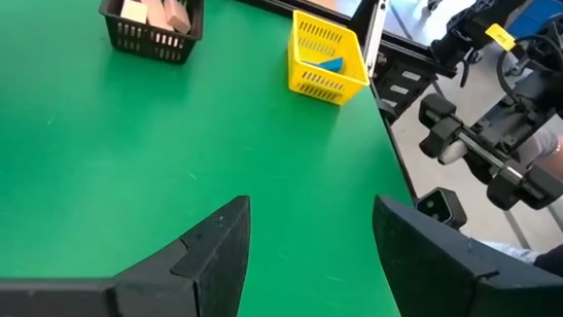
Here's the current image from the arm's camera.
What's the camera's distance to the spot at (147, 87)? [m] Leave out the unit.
0.383
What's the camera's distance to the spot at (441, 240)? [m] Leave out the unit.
0.073
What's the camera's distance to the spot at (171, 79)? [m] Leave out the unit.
0.406
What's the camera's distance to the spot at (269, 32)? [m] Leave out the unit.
0.567
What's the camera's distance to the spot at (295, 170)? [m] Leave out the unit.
0.390
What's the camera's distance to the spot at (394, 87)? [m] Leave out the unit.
0.787
